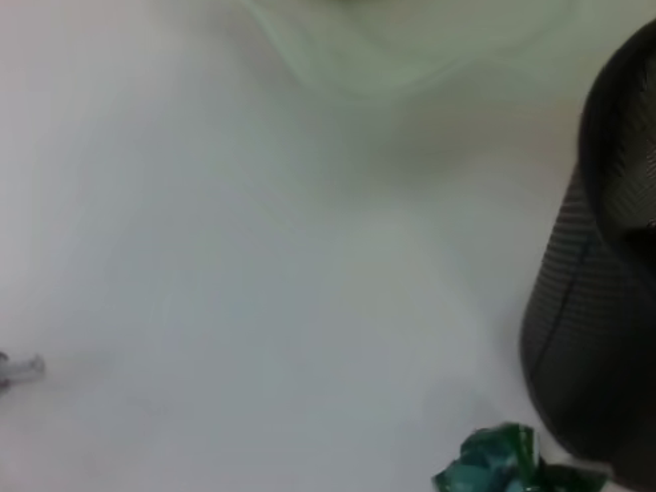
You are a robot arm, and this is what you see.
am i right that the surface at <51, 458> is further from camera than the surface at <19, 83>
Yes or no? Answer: No.
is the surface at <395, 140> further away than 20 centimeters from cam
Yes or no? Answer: Yes.
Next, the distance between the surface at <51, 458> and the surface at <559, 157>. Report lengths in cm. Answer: Approximately 18.7 centimeters.
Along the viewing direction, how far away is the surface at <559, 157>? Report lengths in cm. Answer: Approximately 27.2 centimeters.
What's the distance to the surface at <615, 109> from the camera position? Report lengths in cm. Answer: Approximately 16.8 centimeters.
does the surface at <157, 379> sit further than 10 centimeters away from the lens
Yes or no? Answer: Yes.
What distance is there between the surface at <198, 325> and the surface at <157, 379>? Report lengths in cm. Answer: Approximately 2.1 centimeters.
